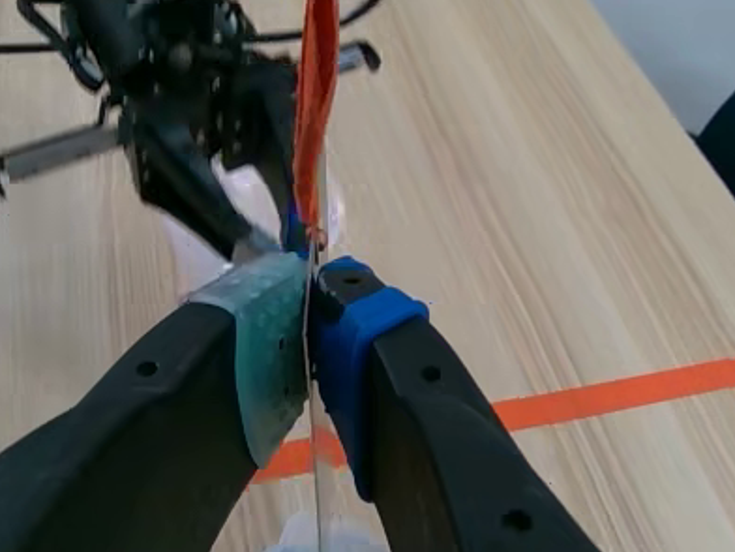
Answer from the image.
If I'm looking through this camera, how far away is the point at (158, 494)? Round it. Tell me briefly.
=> The range from the camera to the point at (158, 494) is 8 centimeters.
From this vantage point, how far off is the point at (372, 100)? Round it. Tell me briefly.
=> The depth of the point at (372, 100) is 59 centimeters.
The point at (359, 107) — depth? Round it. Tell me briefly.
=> The point at (359, 107) is at a depth of 59 centimeters.
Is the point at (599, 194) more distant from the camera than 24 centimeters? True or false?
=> True
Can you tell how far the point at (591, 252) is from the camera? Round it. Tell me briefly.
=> The z-distance from the camera to the point at (591, 252) is 52 centimeters.
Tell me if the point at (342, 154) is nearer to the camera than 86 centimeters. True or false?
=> True
